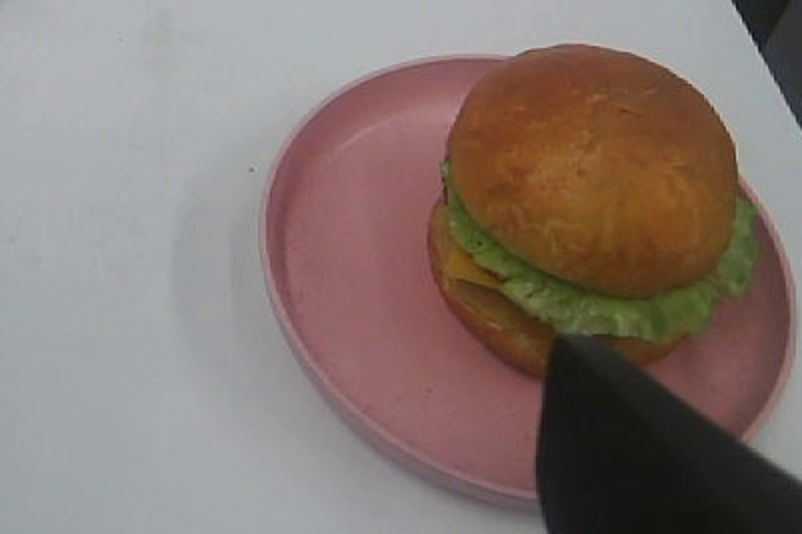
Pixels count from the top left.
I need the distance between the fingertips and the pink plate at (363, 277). Approximately 30.0 centimetres.
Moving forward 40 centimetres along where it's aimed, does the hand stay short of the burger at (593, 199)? No.
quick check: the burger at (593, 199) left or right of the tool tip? Right, I think.
